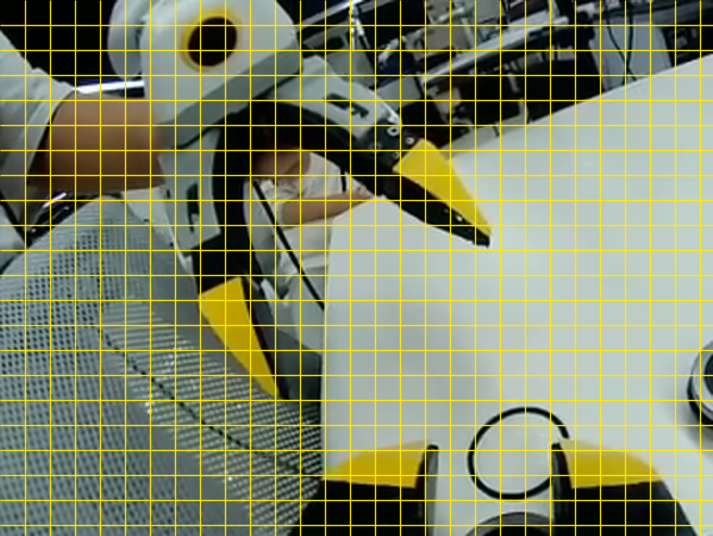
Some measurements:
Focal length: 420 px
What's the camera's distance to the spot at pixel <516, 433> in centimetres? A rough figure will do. 16 centimetres
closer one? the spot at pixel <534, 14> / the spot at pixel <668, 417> the spot at pixel <668, 417>
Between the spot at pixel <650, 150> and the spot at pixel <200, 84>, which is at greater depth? the spot at pixel <650, 150>
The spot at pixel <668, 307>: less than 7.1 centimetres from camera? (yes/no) no
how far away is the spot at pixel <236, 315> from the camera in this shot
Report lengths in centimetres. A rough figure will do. 15 centimetres
